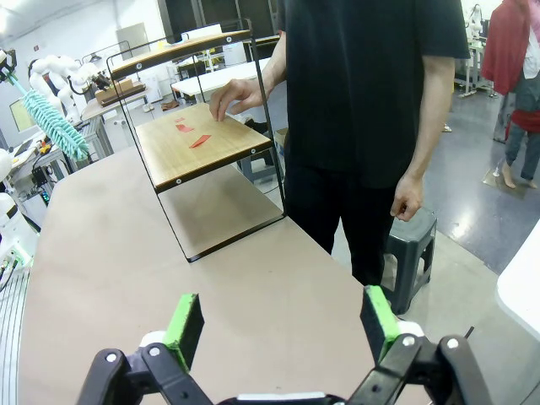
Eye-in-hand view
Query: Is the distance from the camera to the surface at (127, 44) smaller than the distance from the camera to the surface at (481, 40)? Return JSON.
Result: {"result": false}
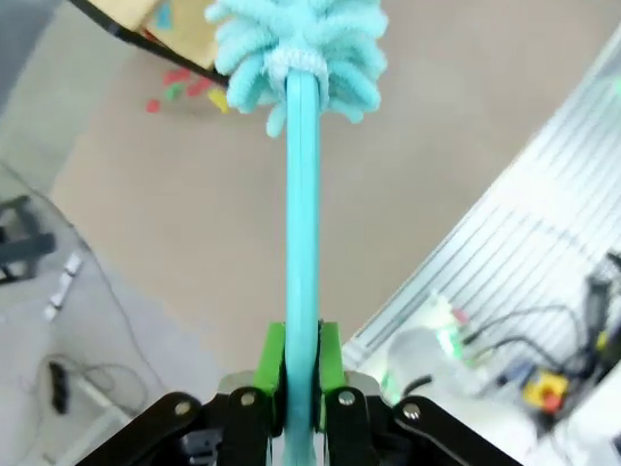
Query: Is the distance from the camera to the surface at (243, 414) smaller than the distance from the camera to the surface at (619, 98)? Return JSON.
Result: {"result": true}
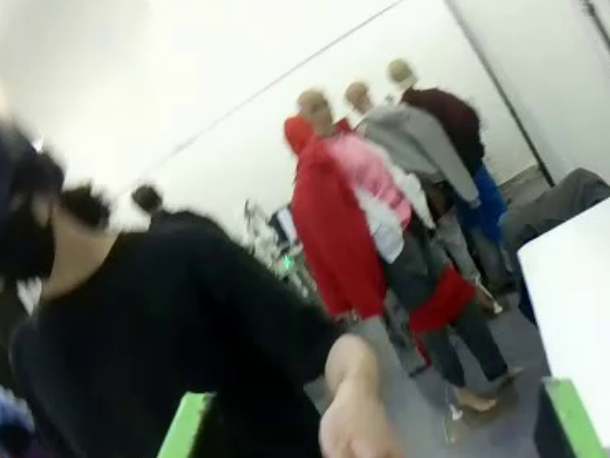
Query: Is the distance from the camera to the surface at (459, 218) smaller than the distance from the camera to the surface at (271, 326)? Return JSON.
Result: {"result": false}
